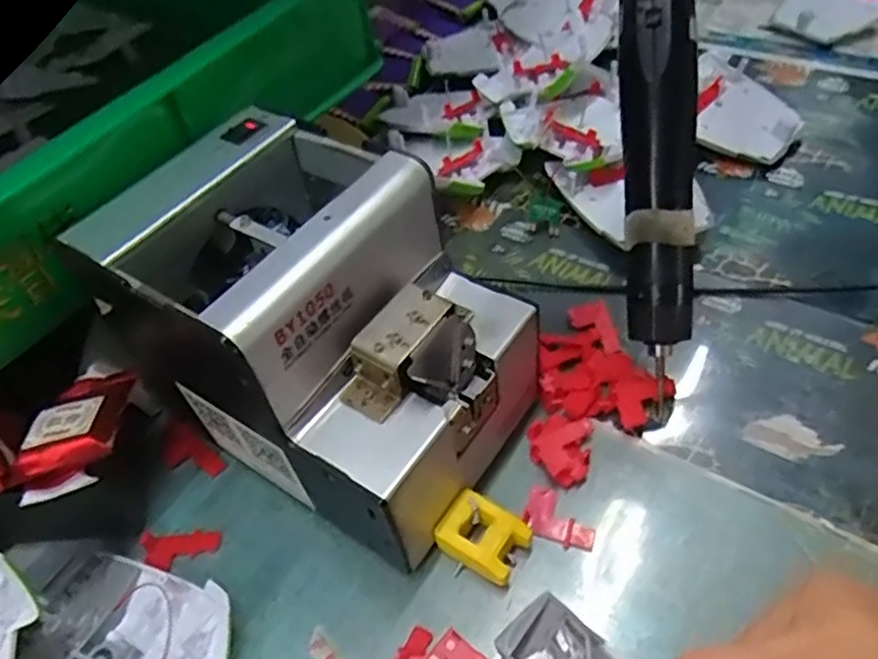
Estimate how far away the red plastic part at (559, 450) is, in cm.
35.4
